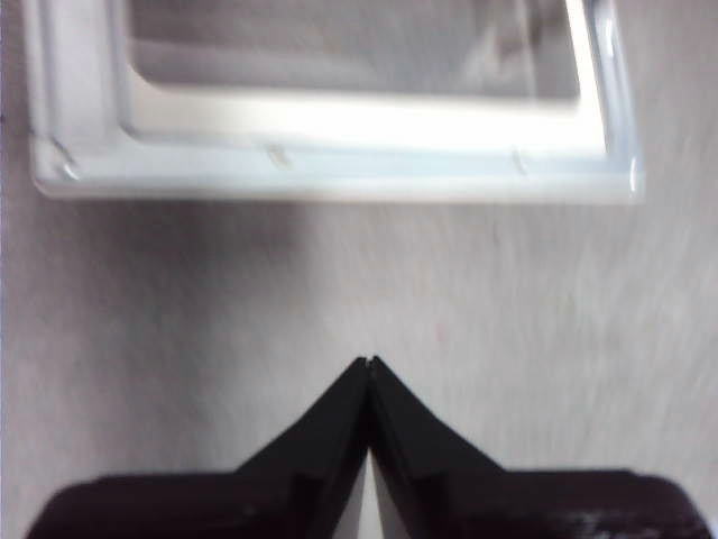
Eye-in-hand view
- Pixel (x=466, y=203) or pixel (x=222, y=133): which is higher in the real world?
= pixel (x=222, y=133)
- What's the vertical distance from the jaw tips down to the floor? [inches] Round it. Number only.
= 5
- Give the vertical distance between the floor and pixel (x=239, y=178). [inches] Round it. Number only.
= 2
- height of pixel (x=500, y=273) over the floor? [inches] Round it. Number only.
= 0
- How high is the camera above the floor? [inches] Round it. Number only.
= 10
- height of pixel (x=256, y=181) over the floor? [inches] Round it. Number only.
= 2
